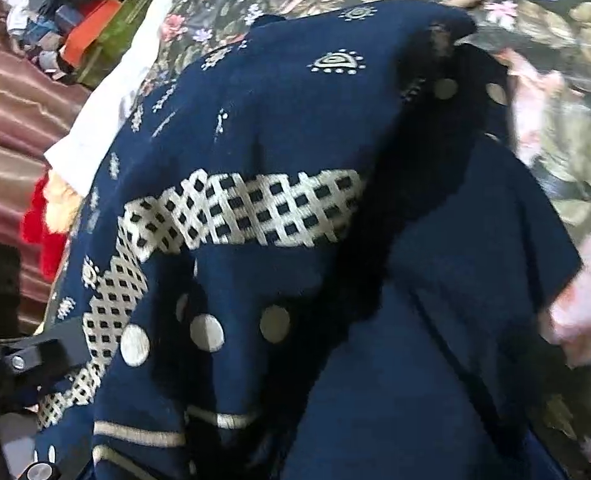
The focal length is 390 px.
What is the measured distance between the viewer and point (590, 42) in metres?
0.09

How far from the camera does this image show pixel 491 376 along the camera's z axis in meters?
0.09

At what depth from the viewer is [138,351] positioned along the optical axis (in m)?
0.08

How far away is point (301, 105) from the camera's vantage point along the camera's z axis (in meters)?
0.09

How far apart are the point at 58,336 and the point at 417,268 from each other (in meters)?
0.13

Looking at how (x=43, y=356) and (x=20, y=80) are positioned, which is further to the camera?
(x=20, y=80)

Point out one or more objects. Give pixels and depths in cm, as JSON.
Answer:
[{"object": "white cloth", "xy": [92, 137], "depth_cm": 57.2}]

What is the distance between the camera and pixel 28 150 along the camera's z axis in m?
1.47

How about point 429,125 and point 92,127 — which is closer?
point 429,125

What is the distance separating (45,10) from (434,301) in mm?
1844

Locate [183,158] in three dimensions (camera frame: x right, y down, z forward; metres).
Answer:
(-0.028, -0.021, 0.092)

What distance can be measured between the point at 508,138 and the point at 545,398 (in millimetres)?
82

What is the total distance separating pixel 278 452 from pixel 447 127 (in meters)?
0.11

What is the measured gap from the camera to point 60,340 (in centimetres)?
12.1

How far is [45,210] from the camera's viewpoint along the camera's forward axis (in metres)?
0.59

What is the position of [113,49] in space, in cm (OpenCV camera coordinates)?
(-71.1, -75.1, 123.7)

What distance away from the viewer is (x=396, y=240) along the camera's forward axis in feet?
0.35

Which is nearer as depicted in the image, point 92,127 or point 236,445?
point 236,445
